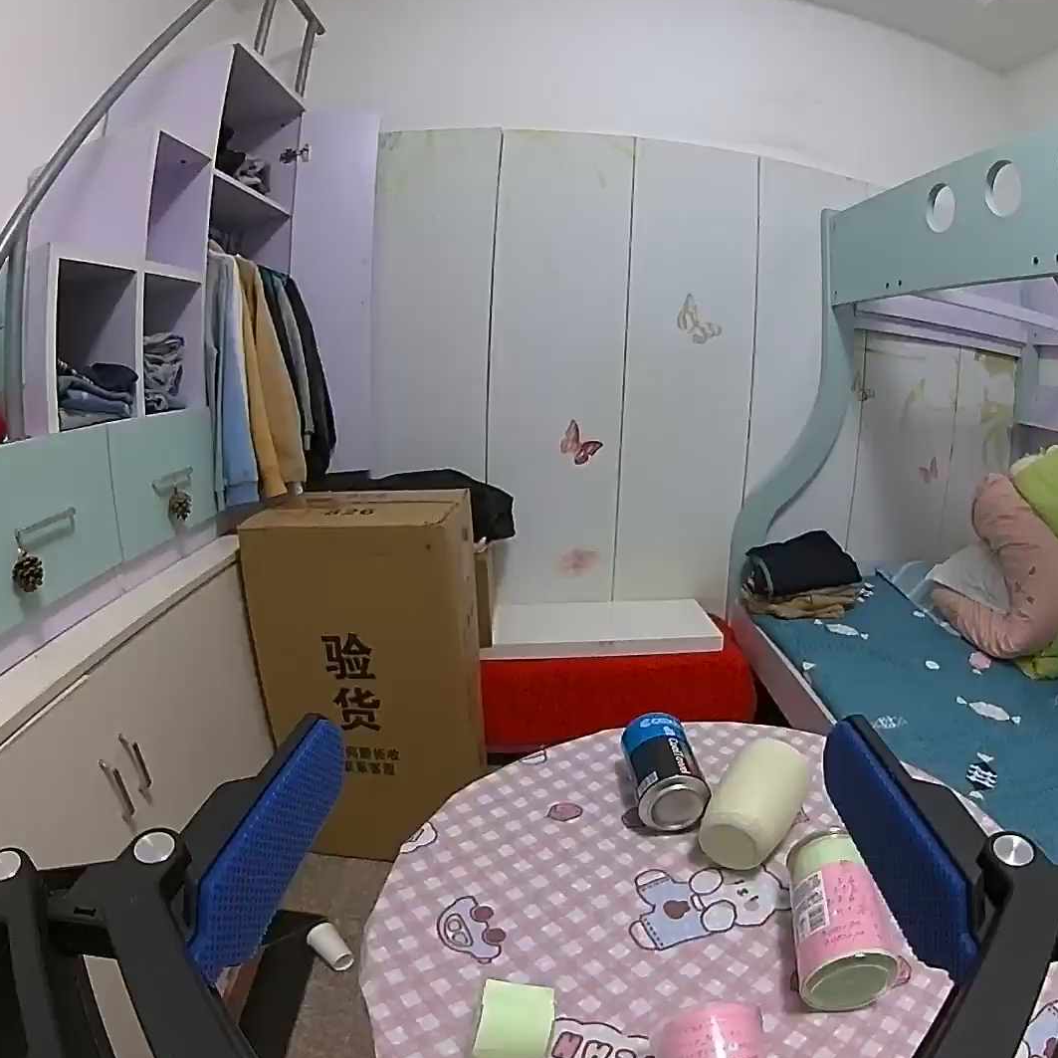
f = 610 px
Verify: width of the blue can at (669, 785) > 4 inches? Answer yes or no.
no
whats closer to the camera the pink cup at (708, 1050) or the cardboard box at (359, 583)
the pink cup
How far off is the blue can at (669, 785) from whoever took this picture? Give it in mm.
481 millimetres
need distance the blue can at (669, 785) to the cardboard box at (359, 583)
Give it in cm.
78.1 centimetres
